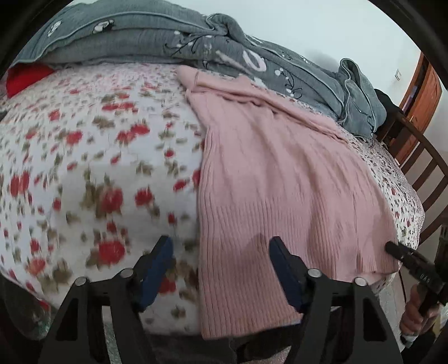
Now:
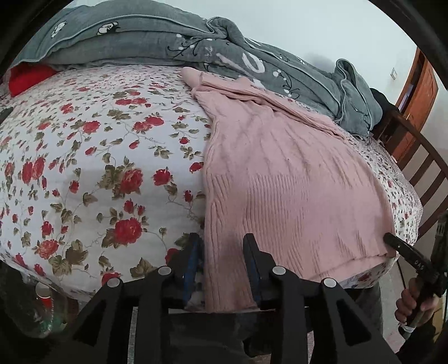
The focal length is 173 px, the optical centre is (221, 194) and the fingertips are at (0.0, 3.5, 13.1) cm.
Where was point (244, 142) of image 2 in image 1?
[241, 152]
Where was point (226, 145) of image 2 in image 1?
[220, 156]
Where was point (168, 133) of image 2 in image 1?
[153, 145]
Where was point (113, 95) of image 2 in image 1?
[102, 99]
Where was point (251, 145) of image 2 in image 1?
[249, 155]
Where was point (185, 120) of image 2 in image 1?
[173, 128]
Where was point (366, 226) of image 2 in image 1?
[367, 242]
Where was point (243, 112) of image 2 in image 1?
[240, 116]
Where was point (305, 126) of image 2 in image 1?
[307, 129]
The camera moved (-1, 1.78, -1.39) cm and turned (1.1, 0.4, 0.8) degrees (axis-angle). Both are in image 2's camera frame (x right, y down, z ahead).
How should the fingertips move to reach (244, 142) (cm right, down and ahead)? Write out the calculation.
Match in image 1: (241, 152)
Lens distortion: too large to triangulate
Depth by eye ≈ 16.8 cm
Right of the camera ≈ 2.4 cm
Down from the camera ≈ -5.2 cm
Offset = (right, down, depth) - fingertips = (2.4, -5.2, 16.8) - (0.0, 3.5, 13.1) = (2.4, -8.7, 3.7) cm
Between the fingers? no
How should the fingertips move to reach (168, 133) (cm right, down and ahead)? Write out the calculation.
Match in image 1: (153, 145)
Lens distortion: small
Corrected for the turn = (153, 145) rotated by (-1.1, -0.4, -0.8) degrees = (151, 149)
Shift in x = 151 - 168 = -17 px
Pixels from centre = 151 - 221 = -70 px
Depth = (focal length × move right - pixels from centre × move ahead) / shift = (173 × (-1) - (-70) × (-1.39)) / (-17) = (-173 - 97.3) / (-17) = -270.3 / (-17) = 15.9 cm
Right of the camera ≈ -5.2 cm
Down from the camera ≈ -6.0 cm
Offset = (right, down, depth) - fingertips = (-5.2, -6.0, 15.9) - (0.0, 3.5, 13.1) = (-5.2, -9.5, 2.8) cm
Between the fingers? no
